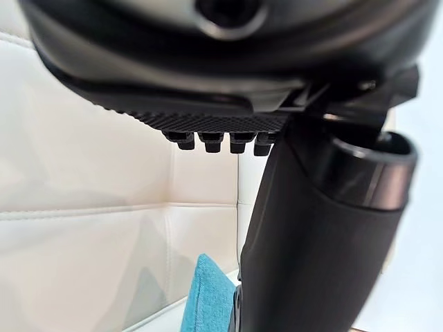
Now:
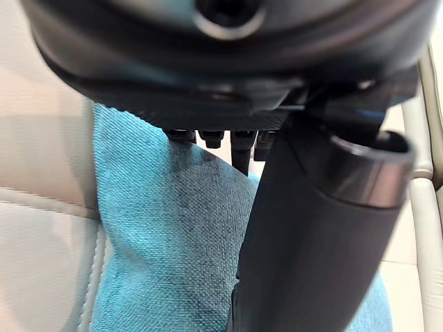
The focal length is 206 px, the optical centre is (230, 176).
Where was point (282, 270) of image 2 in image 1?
on the gripper
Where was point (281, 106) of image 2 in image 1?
on the gripper
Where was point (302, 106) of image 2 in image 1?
on the gripper
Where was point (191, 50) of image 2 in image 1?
on the gripper
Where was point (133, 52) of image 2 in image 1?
on the gripper
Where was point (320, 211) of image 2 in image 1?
on the gripper
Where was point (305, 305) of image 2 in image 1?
on the gripper
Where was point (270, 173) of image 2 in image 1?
on the gripper
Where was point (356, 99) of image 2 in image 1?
on the gripper
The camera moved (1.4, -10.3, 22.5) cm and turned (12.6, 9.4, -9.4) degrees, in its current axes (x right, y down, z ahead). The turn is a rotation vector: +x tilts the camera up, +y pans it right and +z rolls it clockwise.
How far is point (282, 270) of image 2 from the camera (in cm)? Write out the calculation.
Same point in image 1: it moves with the camera, so can't triangulate
Depth ~ 5.5 cm
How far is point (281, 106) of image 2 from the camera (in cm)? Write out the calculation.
Same point in image 1: it moves with the camera, so can't triangulate
Depth ~ 5.5 cm
